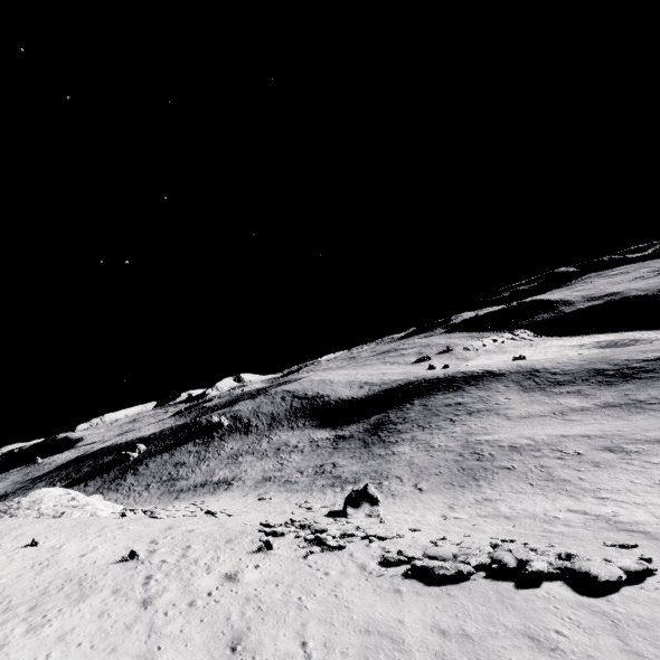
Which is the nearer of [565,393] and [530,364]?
[565,393]

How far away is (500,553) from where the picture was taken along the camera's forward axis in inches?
579

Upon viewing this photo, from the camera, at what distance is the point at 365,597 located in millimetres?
12825

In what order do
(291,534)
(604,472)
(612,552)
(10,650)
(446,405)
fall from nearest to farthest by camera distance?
1. (10,650)
2. (612,552)
3. (291,534)
4. (604,472)
5. (446,405)

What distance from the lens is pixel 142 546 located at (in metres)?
20.5

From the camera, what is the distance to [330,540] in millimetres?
19722

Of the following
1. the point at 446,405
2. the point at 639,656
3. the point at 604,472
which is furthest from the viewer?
the point at 446,405

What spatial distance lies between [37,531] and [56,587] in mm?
11626

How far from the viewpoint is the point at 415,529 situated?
72.5 feet

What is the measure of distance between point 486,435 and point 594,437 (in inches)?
459

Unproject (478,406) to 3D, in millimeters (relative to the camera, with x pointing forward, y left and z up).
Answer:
(58588, -24635, -12979)

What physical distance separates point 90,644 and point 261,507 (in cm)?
2663

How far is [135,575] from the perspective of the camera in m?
16.3

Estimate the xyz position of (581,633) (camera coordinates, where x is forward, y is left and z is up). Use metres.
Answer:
(9.87, -7.07, -8.58)

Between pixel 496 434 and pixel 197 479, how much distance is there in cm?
5628

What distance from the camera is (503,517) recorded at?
76.0 feet

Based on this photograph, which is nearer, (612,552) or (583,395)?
(612,552)

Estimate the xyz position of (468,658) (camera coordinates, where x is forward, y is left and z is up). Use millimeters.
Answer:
(9514, -3724, -8855)

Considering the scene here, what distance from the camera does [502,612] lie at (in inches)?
438

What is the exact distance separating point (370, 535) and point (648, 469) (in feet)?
70.2

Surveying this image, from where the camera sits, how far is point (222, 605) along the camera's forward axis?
1330 cm

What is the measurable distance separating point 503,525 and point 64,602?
2235 centimetres

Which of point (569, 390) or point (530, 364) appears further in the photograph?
point (530, 364)
